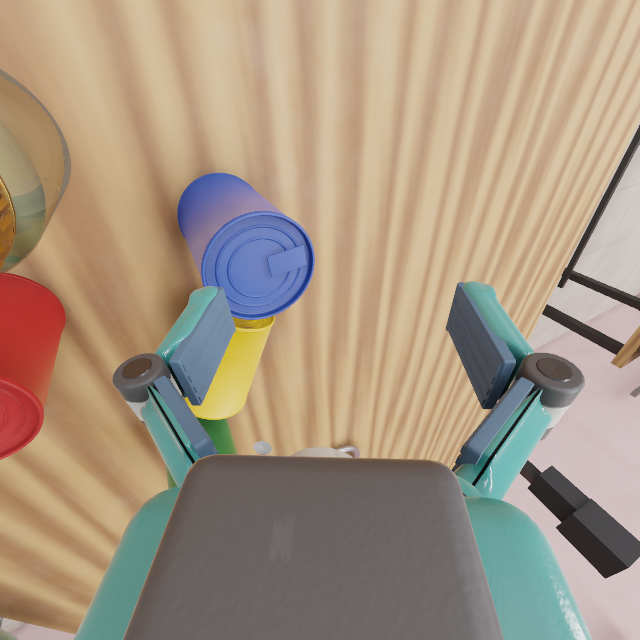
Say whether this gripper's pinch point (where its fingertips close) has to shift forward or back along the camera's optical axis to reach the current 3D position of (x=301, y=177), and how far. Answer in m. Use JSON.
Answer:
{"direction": "forward", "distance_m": 0.125}

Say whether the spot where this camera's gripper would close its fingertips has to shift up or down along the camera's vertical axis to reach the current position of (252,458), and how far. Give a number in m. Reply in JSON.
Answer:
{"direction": "down", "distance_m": 0.022}

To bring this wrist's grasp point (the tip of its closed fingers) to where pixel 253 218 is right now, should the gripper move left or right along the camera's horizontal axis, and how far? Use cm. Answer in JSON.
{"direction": "left", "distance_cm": 4.3}

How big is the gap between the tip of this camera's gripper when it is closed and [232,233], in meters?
0.072

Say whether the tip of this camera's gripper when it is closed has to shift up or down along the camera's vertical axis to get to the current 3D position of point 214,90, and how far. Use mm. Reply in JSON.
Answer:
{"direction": "up", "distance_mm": 145}

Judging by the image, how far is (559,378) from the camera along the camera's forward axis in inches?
3.26

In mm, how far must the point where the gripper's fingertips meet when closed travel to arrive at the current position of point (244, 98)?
176

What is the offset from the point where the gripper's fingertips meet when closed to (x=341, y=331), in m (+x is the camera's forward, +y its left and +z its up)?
(0.257, -0.020, -0.021)

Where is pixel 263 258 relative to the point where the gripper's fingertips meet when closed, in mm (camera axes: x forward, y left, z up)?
(43, 40, 30)

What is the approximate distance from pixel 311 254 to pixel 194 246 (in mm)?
69

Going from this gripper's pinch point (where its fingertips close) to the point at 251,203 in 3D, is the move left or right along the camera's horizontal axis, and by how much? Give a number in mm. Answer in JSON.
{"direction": "left", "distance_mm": 46}

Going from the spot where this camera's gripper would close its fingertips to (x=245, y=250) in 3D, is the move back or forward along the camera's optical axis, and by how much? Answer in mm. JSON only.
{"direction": "forward", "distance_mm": 35}

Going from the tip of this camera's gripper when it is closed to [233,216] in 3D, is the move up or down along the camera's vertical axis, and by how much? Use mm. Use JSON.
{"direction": "up", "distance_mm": 48}

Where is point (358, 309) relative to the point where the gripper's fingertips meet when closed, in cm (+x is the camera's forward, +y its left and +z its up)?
(24.9, -4.0, 0.7)

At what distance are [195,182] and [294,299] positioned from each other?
0.115 metres

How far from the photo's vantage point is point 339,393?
0.470 m

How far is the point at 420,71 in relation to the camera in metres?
0.258

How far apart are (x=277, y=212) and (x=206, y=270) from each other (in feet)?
0.165

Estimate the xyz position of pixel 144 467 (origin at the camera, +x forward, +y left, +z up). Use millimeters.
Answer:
(365, 207, -174)

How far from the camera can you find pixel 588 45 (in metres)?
0.324
